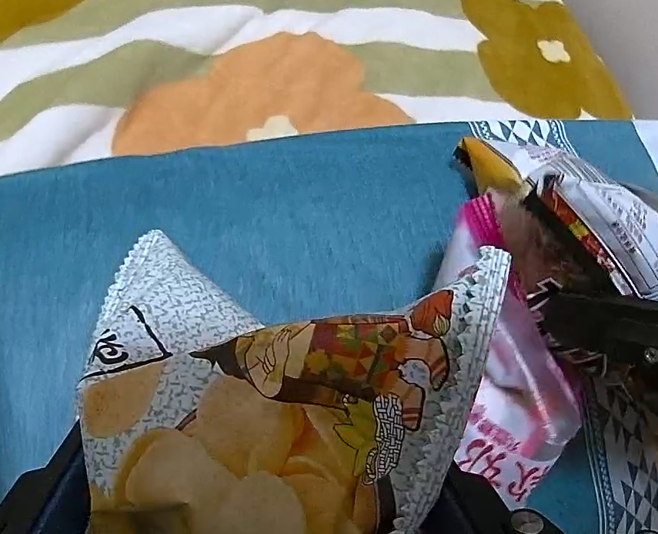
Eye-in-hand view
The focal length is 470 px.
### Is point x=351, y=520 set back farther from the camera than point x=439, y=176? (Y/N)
N

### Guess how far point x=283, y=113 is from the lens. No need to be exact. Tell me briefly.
About 44 cm from the camera.

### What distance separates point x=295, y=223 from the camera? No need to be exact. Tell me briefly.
Point x=295, y=223 sits about 20 cm away.

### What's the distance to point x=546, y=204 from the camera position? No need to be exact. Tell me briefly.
That's 16 cm.

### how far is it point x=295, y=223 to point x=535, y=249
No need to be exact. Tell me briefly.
Close to 10 cm.

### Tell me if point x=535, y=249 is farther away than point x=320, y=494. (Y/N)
Y

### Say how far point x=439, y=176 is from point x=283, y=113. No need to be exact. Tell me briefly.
Looks like 26 cm.

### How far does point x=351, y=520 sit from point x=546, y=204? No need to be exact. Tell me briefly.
Close to 13 cm.

